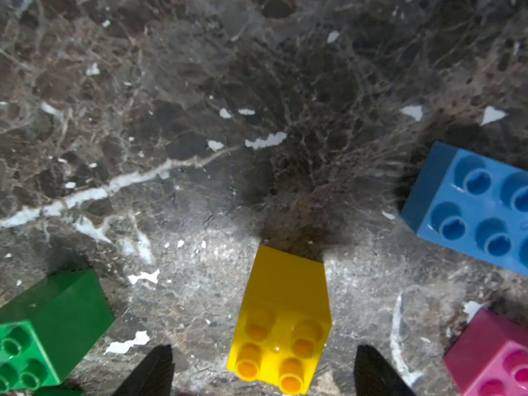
In this image, is the yellow brick narrower than 1.4cm? Answer yes or no.

No

How far is the yellow brick from where the picture was taken (cm)?

9.9

